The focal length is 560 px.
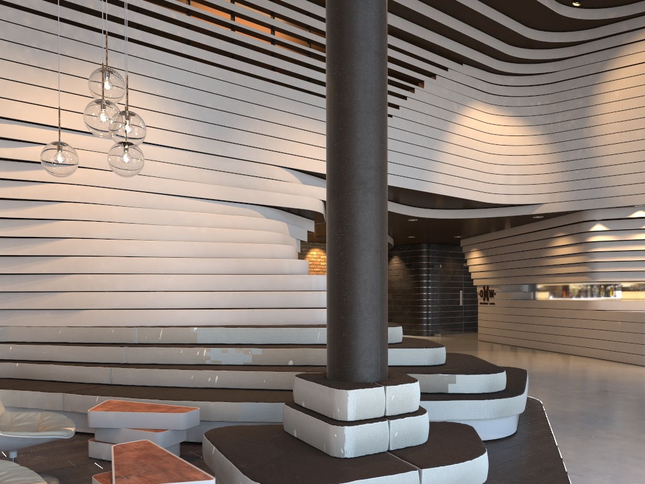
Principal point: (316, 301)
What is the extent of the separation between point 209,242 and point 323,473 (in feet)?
12.7

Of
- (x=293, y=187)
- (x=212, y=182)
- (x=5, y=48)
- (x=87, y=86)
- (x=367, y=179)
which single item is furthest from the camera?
(x=293, y=187)

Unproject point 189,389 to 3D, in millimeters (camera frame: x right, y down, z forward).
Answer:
(-1144, 785, 5011)

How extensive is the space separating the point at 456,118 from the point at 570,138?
7.13 ft

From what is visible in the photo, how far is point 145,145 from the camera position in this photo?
6.06 metres

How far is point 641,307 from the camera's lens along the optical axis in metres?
10.2

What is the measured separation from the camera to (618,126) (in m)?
9.44

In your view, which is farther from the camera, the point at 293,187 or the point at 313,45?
the point at 313,45

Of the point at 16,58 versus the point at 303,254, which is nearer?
the point at 16,58

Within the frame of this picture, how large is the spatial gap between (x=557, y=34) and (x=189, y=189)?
7.33m

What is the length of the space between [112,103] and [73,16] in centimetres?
390

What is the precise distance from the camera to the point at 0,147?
206 inches

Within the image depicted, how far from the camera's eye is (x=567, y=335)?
36.8 ft

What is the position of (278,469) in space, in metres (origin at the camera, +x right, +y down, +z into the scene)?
(-0.19, 0.83, 2.77)

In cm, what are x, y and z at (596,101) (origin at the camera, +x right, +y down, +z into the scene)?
(486, -348, 964)

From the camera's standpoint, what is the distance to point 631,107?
30.6 feet

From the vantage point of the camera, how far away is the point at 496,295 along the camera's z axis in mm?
13748

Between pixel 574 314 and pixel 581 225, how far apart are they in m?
1.85

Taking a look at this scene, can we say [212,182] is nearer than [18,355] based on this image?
No

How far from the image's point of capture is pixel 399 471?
9.00 feet

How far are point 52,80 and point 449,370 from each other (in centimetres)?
469

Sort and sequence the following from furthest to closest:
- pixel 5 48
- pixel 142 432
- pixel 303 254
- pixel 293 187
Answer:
pixel 303 254, pixel 293 187, pixel 5 48, pixel 142 432

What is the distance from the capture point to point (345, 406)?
117 inches
